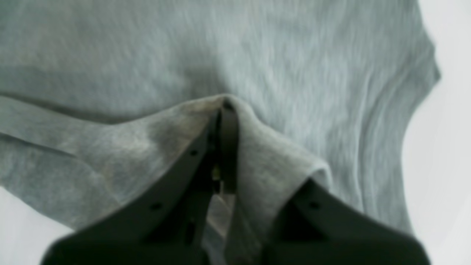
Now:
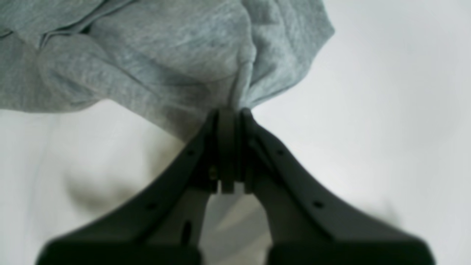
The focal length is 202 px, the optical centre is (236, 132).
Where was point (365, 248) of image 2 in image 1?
on the gripper
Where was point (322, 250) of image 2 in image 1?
on the gripper
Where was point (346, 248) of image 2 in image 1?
on the gripper
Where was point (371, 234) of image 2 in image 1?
on the gripper
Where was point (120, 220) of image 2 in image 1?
on the gripper
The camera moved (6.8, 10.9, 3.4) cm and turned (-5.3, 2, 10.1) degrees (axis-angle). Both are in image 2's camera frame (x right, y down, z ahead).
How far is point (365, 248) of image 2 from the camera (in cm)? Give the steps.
In image 1: it moves with the camera, so can't triangulate
Depth by eye ≈ 3.9 cm
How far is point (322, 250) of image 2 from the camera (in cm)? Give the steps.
In image 1: it moves with the camera, so can't triangulate
Depth by eye ≈ 3.9 cm
